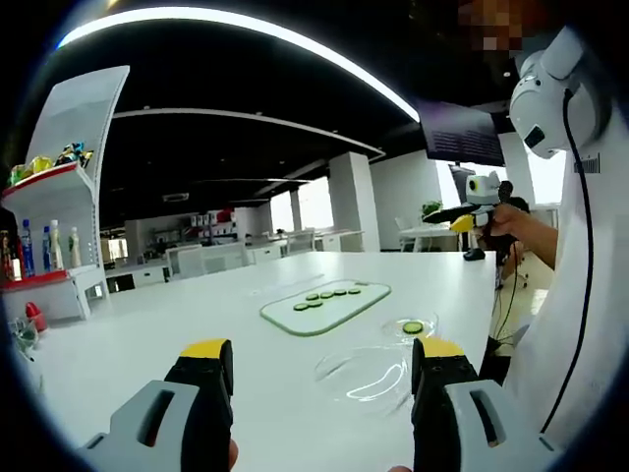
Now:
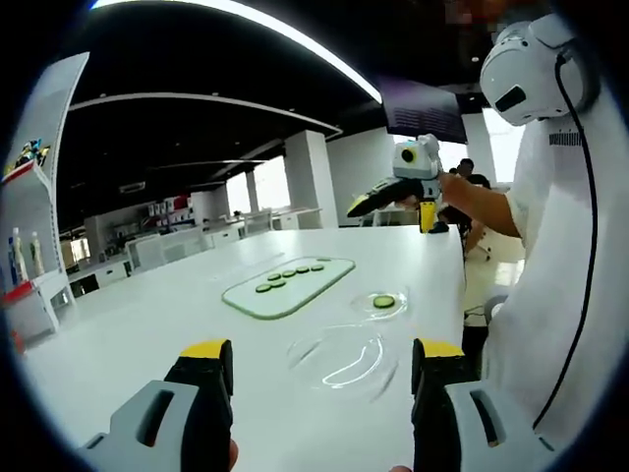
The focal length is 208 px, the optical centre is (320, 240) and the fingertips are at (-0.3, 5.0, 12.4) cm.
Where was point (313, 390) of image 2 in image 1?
[335, 403]
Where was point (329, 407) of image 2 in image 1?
[349, 419]
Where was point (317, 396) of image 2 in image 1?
[339, 409]
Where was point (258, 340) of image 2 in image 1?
[290, 354]
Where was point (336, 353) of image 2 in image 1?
[362, 371]
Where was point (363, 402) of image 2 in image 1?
[380, 416]
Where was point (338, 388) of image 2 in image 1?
[360, 402]
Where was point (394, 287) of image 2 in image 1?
[425, 314]
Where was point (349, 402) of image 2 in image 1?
[368, 416]
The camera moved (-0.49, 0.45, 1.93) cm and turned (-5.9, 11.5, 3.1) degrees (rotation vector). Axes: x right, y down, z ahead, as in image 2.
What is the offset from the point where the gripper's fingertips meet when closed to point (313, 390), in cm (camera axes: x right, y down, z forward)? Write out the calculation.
Same point in image 1: (335, 403)
Lens distortion: too large to triangulate
Estimated depth ≈ 15.9 cm
Right of the camera ≈ -0.7 cm
Down from the camera ≈ 14.2 cm
From the fingertips = (right, down, depth) - fingertips = (-0.7, 14.2, 15.9) - (-0.3, 5.0, 12.4) = (-0.4, 9.2, 3.5) cm
If I closed now, would that point be between the fingertips? no
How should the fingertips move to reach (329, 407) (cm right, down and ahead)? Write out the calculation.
Same point in image 1: (349, 419)
Lens distortion: too large to triangulate
Estimated depth ≈ 13.7 cm
Right of the camera ≈ 0.8 cm
Down from the camera ≈ 14.5 cm
From the fingertips = (right, down, depth) - fingertips = (0.8, 14.5, 13.7) - (-0.3, 5.0, 12.4) = (1.1, 9.5, 1.3) cm
If I closed now, would that point be between the fingertips? no
